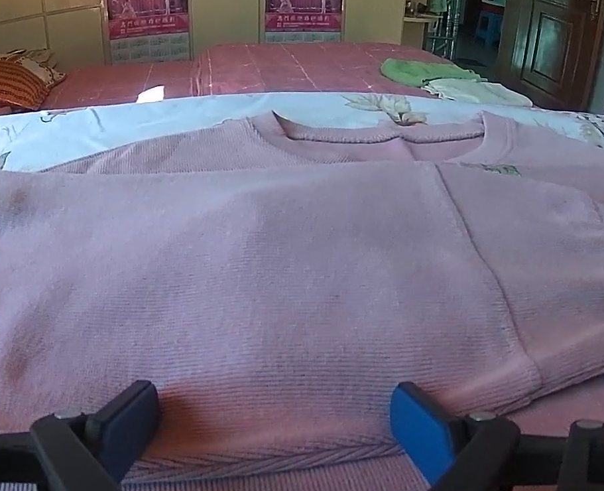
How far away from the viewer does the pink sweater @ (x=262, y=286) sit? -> roughly 0.183 metres
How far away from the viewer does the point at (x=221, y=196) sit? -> roughly 0.229 metres
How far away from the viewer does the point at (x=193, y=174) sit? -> roughly 0.258 metres
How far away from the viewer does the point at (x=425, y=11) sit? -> roughly 2.652 metres
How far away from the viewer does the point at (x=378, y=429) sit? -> roughly 0.140 metres
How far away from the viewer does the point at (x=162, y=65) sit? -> roughly 1.719 metres
